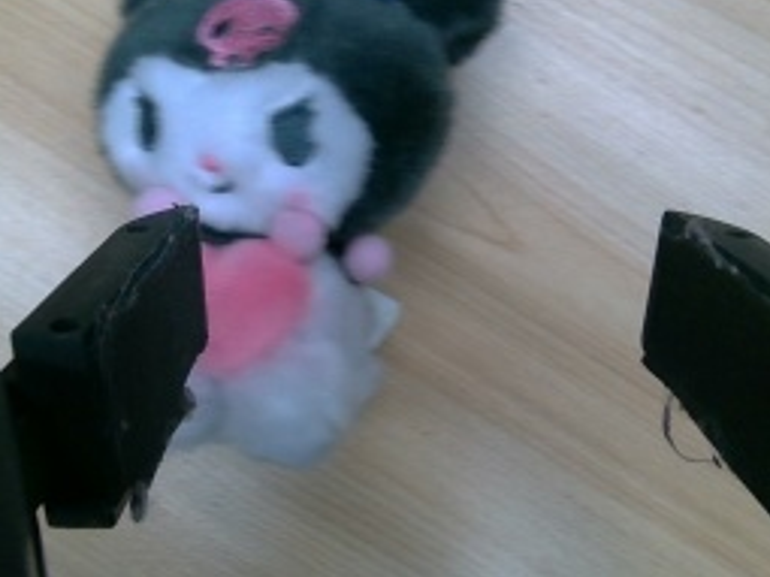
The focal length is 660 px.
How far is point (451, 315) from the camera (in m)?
0.168
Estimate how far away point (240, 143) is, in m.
0.117
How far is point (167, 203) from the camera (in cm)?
12.3
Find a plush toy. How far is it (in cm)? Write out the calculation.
Pixel: (297, 34)
Edges: (102, 112), (416, 185)
Size in the image = √((416 - 102)² + (185 - 112)²) = 322 px
Physical size ≈ 6.2 cm
Depth = focal length × physical size / size in the image = 660 × 6.2 / 322 = 12.7 cm
